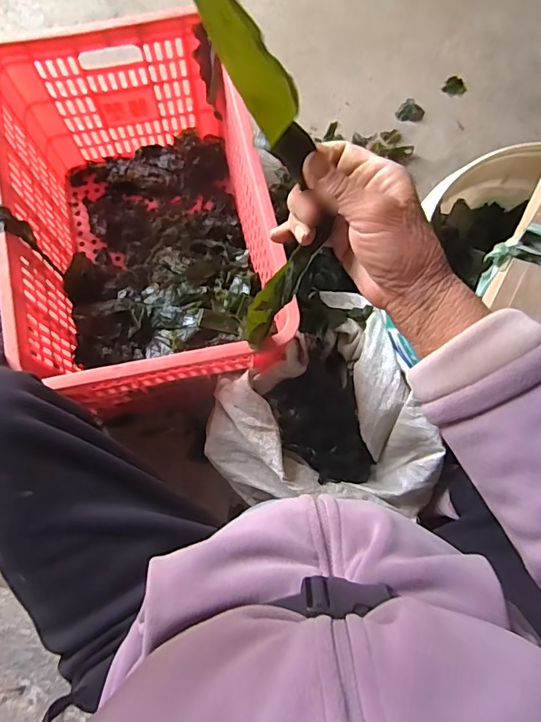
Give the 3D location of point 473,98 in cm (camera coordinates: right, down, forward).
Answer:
(42.4, -55.0, 102.0)

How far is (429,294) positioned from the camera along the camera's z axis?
295mm

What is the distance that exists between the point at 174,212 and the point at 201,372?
1.274 feet

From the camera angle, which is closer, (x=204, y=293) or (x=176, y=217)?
(x=204, y=293)

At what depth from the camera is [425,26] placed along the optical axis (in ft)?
3.46

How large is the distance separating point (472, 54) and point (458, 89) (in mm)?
96

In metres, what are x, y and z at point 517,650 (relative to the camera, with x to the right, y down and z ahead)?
(0.118, 0.139, 0.241)

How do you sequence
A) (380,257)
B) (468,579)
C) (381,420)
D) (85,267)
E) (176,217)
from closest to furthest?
1. (380,257)
2. (468,579)
3. (381,420)
4. (85,267)
5. (176,217)

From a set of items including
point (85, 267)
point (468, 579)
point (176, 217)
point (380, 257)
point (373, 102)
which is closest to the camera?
point (380, 257)

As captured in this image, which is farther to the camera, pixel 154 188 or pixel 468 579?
pixel 154 188

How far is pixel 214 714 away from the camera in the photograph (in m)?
0.19

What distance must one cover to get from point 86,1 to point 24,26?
149 millimetres

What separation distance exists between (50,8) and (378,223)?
115.8cm

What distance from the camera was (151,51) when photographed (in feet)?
2.38

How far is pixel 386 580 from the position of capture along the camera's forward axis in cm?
31.9

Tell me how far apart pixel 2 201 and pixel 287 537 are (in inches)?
21.84

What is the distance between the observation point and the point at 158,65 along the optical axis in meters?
0.75

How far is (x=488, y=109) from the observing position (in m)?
1.01

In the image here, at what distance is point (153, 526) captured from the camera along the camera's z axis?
1.494 feet

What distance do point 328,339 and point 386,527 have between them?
40.1 centimetres

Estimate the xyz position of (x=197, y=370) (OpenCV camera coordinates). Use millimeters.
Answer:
(-105, 13, 686)

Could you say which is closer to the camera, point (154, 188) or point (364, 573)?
point (364, 573)

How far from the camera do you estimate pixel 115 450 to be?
0.50 metres
